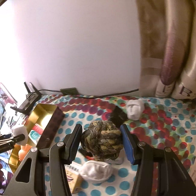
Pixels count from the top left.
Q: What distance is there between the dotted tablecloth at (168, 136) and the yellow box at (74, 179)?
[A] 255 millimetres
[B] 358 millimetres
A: A
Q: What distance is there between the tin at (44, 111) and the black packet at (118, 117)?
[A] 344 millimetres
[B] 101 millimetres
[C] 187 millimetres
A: A
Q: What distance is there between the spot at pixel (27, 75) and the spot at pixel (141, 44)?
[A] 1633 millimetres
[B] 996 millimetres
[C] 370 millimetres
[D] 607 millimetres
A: D
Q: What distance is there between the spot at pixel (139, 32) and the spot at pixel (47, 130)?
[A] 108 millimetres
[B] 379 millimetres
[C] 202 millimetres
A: B
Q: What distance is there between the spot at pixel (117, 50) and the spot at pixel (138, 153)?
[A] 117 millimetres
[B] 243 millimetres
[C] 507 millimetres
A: B
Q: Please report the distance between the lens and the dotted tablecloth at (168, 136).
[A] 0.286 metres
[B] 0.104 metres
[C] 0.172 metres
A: C
